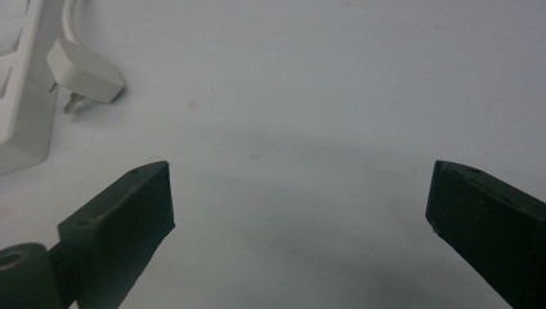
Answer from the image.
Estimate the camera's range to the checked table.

Not in frame

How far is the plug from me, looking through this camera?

16.5 centimeters

